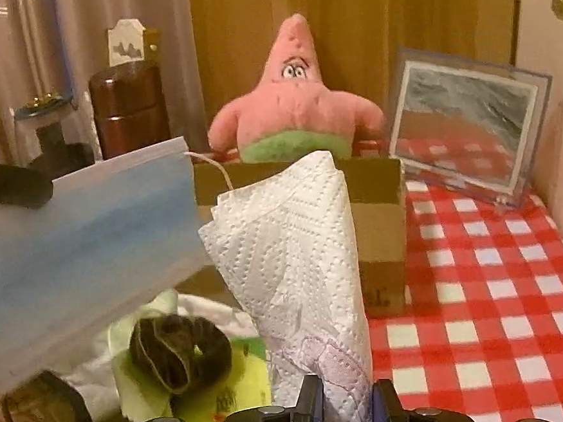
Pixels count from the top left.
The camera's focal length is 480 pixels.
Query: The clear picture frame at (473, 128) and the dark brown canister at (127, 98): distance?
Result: 0.468 metres
